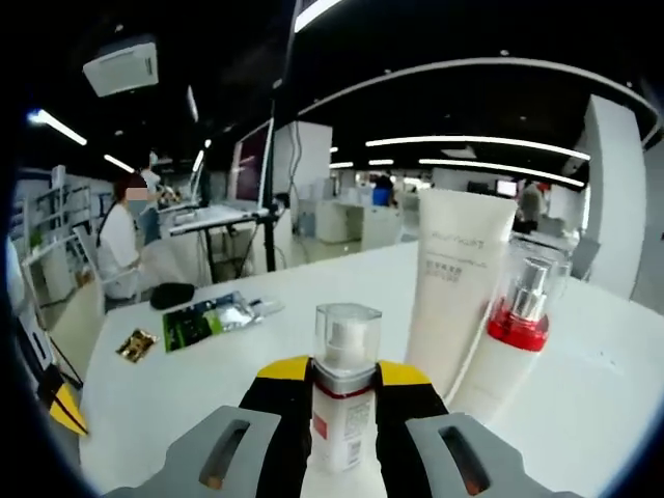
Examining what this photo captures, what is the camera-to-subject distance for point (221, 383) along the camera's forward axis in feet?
0.582

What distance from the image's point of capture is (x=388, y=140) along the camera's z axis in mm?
4002

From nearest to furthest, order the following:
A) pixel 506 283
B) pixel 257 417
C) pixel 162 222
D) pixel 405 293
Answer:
1. pixel 257 417
2. pixel 506 283
3. pixel 405 293
4. pixel 162 222

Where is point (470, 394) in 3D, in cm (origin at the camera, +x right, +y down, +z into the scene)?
(7.6, 8.2, 10.0)

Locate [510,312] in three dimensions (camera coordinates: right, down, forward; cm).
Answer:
(8.5, 2.7, 8.8)

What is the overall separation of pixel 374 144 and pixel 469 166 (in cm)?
208.6

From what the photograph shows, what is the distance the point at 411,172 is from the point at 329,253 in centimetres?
275.2

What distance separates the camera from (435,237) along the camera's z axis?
4.71 inches

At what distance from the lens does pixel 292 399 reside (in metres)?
0.068

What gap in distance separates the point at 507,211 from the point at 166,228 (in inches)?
71.25

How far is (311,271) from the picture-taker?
1.654ft

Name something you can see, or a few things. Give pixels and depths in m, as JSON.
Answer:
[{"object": "small pump bottle", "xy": [342, 399], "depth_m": 0.089}, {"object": "worktop", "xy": [208, 384], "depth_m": 0.171}]

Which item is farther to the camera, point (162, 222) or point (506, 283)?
point (162, 222)

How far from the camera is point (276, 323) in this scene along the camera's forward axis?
0.298 metres

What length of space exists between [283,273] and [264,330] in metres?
0.215

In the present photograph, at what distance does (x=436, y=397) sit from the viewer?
0.070 metres

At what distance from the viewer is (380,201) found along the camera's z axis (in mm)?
2787

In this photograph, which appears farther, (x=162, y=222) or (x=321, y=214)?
(x=321, y=214)
